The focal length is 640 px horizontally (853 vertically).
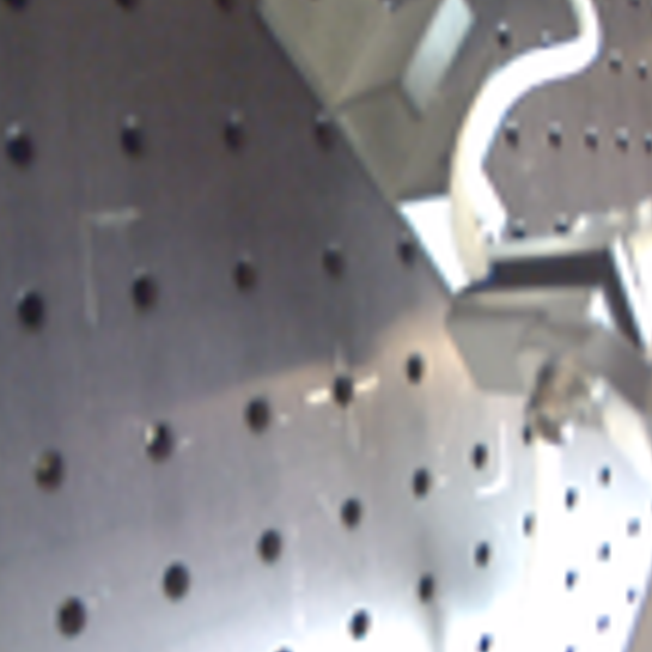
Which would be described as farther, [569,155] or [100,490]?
[569,155]

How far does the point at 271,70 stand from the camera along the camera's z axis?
148 millimetres

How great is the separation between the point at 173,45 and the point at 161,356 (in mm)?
51

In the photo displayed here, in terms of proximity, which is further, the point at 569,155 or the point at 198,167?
the point at 569,155

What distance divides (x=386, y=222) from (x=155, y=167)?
64 millimetres

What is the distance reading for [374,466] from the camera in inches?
6.63

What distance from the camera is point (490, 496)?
0.196m

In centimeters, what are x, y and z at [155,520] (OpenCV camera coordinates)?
(-3.7, 3.2, 13.4)

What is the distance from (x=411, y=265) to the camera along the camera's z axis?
0.573 ft

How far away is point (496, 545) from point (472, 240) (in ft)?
0.292

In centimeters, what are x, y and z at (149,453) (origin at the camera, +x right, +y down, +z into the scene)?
(-3.9, 2.1, 13.7)

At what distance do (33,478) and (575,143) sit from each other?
19.6 cm

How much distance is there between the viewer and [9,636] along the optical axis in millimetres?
116

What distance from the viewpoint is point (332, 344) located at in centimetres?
16.0

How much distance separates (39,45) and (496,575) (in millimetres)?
175

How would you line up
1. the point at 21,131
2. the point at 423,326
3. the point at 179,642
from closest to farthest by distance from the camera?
the point at 21,131 → the point at 179,642 → the point at 423,326

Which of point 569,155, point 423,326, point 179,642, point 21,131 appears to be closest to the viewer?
point 21,131

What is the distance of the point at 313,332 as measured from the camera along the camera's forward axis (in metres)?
0.157

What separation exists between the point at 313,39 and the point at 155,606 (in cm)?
10.7

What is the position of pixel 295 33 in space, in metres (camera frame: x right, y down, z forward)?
(-0.007, -0.053, 0.147)

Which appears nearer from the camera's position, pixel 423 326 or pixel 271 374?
pixel 271 374

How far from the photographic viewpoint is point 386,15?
0.535ft

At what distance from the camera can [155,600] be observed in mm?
134
